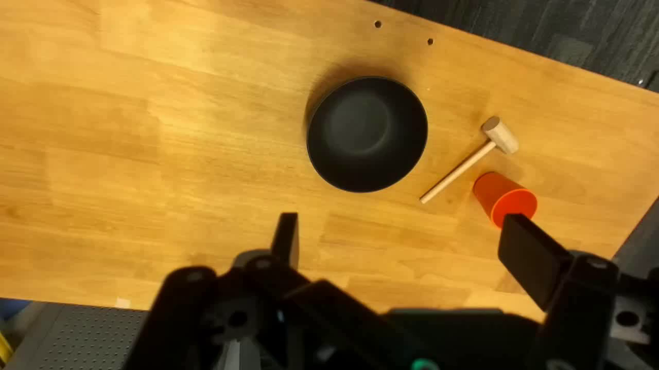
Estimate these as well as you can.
- width of the bowl at x=366, y=172: 17.3 cm.
- depth of the bowl at x=366, y=172: 59.8 cm.
- real distance the cup at x=496, y=191 to the bowl at x=366, y=172: 21.7 cm.
